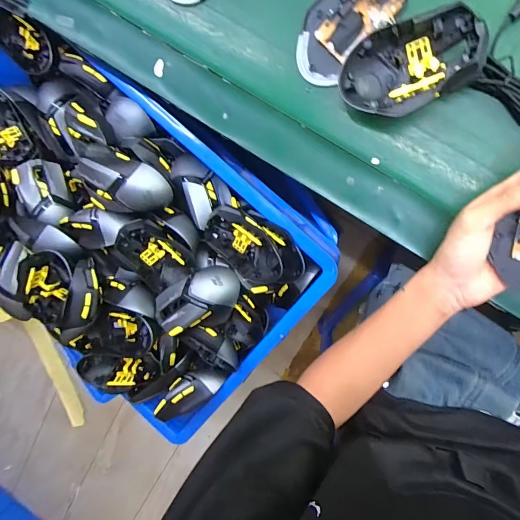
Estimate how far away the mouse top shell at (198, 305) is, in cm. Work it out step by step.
Endpoints: (159, 324), (239, 280)
True size ≈ 12.1 cm
Apparent size = √((239 - 159)² + (324 - 280)²) = 91 px
Focal length ≈ 340 px
Depth = focal length × true size / apparent size = 340 × 12.1 / 91 = 45.2 cm
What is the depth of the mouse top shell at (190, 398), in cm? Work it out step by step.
Endpoints: (160, 420), (214, 369)
True size ≈ 11.0 cm
Apparent size = √((214 - 160)² + (420 - 369)²) = 74 px
Depth = focal length × true size / apparent size = 340 × 11.0 / 74 = 50.5 cm
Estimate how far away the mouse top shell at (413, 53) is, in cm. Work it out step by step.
Endpoints: (341, 96), (487, 30)
True size ≈ 14.2 cm
Apparent size = √((487 - 341)² + (96 - 30)²) = 160 px
Depth = focal length × true size / apparent size = 340 × 14.2 / 160 = 30.2 cm
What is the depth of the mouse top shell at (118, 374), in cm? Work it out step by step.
Endpoints: (76, 368), (159, 369)
True size ≈ 12.8 cm
Apparent size = √((159 - 76)² + (369 - 368)²) = 83 px
Depth = focal length × true size / apparent size = 340 × 12.8 / 83 = 52.4 cm
